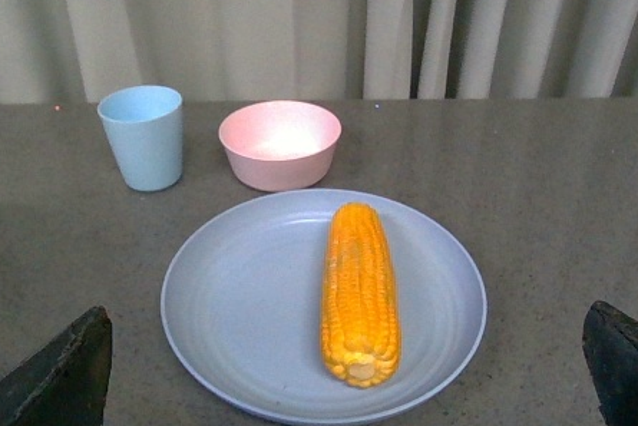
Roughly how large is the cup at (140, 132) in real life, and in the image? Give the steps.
Actual span ≈ 10.1 cm
Edges: (139, 87), (142, 190)
Span in pixels = √((142 - 139)² + (190 - 87)²) = 103 px
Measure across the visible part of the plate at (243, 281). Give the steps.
Actual span ≈ 21.7 cm
Edges: (161, 308), (486, 308)
Span in pixels = 486 - 161 = 325 px
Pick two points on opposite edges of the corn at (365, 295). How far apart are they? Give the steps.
Actual span ≈ 4.6 cm
Edges: (323, 295), (394, 295)
Span in pixels = 394 - 323 = 71 px
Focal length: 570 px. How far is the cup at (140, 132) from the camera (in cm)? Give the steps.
Distance from the camera = focal length · actual span / span in pixels = 570 · 10.1 / 103 = 55.9 cm
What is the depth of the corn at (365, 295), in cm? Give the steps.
Distance from the camera = focal length · actual span / span in pixels = 570 · 4.6 / 71 = 36.9 cm
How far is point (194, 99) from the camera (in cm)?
74.5
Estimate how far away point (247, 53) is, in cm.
68.4
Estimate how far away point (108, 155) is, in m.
0.605
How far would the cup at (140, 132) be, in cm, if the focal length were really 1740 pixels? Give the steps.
Distance from the camera = focal length · actual span / span in pixels = 1740 · 10.1 / 103 = 170.6 cm
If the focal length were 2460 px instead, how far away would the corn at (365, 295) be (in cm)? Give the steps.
Distance from the camera = focal length · actual span / span in pixels = 2460 · 4.6 / 71 = 159.4 cm
